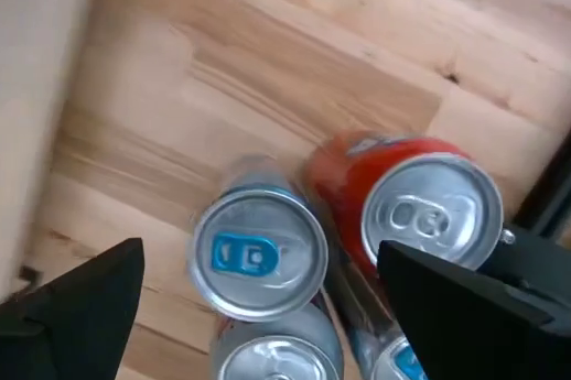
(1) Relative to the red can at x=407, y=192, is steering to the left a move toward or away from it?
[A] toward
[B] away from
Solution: [B]
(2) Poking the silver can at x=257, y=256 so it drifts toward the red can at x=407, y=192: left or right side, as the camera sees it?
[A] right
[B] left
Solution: [B]
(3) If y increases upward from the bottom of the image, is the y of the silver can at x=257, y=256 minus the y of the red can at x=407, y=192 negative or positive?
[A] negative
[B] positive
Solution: [A]
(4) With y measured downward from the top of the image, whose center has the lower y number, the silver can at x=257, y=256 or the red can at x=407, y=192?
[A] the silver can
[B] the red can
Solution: [B]
